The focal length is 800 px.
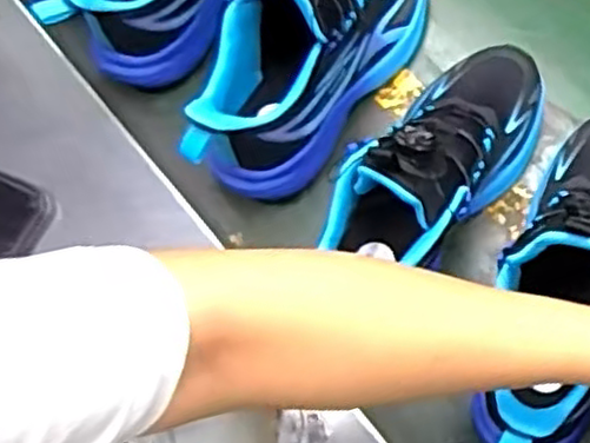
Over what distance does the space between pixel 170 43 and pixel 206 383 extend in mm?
368

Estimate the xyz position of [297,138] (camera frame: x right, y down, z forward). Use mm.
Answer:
(3, -57, 565)

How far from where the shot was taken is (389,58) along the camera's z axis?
60.3 centimetres

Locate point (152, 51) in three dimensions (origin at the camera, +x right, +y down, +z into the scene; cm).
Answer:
(-10.3, -12.8, 63.3)

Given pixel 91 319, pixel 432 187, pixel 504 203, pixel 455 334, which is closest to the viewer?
pixel 91 319

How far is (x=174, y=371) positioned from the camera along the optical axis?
1.002 feet

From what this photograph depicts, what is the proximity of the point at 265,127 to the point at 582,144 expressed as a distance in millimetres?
211

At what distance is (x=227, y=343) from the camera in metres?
0.320

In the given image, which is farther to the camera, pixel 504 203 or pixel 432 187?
pixel 504 203

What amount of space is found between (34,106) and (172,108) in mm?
120

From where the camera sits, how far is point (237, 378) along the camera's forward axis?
0.327 metres

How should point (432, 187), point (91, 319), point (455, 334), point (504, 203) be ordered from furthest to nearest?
point (504, 203), point (432, 187), point (455, 334), point (91, 319)

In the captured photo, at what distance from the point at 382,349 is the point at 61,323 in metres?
0.118

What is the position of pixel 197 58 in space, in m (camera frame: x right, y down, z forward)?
(-0.073, -0.127, 0.649)

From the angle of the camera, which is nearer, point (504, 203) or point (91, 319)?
point (91, 319)

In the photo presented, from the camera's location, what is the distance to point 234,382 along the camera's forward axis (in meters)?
0.327

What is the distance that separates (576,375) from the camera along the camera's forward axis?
352 millimetres

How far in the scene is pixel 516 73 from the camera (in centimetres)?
54.3

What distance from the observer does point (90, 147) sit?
0.711m

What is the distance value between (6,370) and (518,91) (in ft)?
1.252

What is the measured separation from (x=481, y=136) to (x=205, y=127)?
0.575ft

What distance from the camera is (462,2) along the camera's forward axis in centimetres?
62.9
